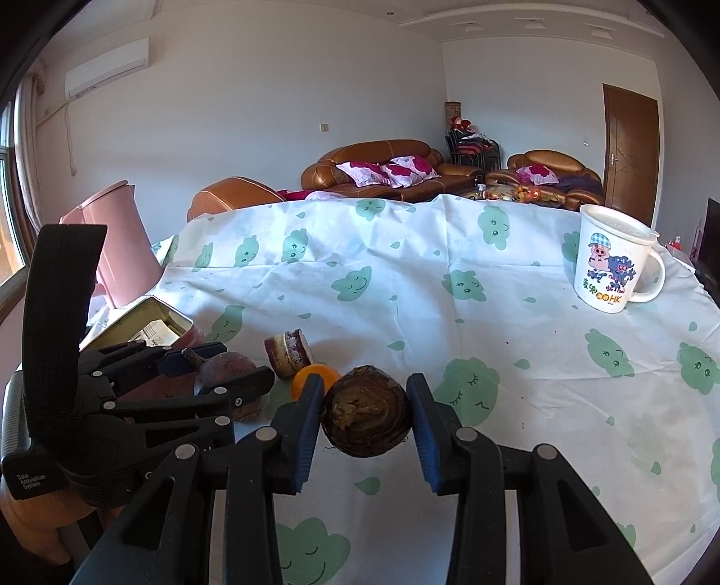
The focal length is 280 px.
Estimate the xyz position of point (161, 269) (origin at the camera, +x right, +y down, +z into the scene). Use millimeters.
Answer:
(-403, -81, 439)

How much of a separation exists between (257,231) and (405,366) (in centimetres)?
35.0

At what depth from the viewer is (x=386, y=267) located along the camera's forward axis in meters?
0.315

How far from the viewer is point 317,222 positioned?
0.394 m

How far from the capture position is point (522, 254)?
12.09 inches

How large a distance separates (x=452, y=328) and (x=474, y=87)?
188.68 inches

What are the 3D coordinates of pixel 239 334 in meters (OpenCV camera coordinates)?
(-0.124, 0.024, 0.256)

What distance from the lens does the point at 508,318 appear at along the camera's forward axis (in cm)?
22.8

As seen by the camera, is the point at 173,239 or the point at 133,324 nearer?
the point at 133,324

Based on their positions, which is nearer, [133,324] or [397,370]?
[397,370]

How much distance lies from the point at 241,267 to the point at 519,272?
0.387 metres

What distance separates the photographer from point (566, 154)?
8.508ft

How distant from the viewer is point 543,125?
8.572ft

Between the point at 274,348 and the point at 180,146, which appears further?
the point at 180,146

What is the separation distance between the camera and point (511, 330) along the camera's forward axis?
0.710 feet

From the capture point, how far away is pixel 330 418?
0.102 metres

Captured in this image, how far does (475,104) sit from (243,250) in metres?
4.633
